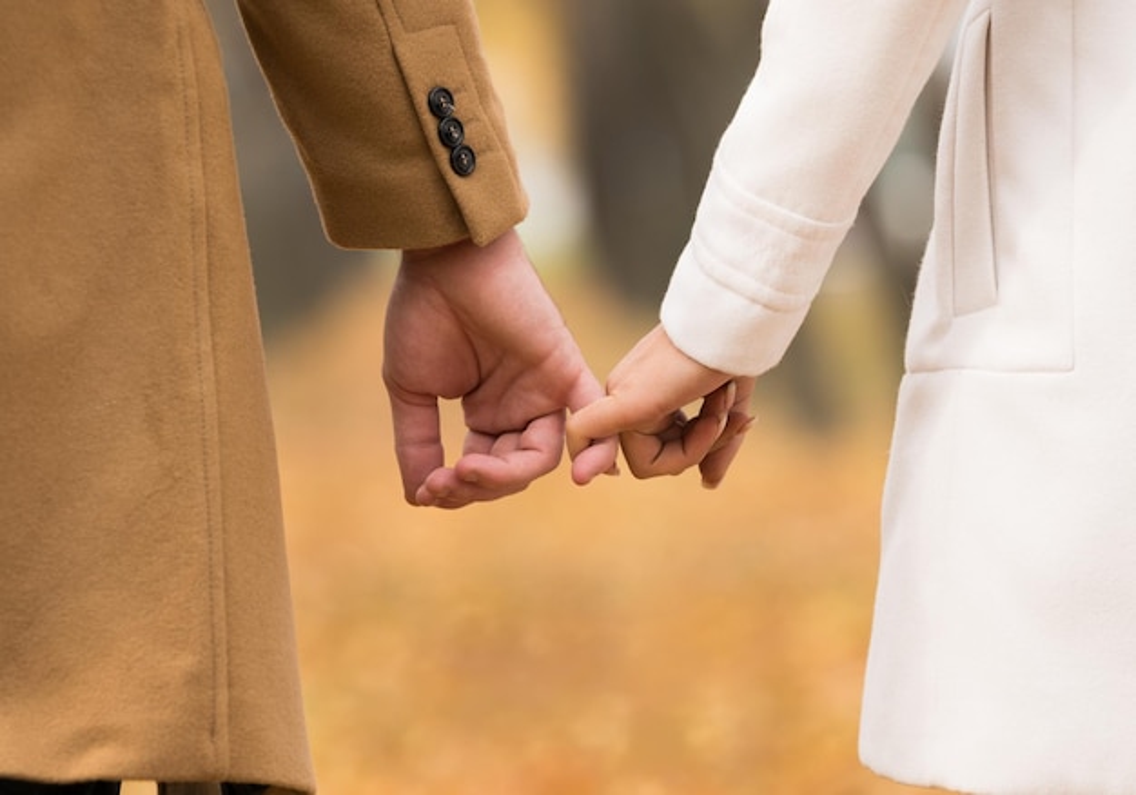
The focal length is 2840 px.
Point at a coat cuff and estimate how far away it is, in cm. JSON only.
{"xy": [744, 280], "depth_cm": 143.2}
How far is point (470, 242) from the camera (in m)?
1.57
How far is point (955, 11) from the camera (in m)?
1.39
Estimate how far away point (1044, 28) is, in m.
1.37
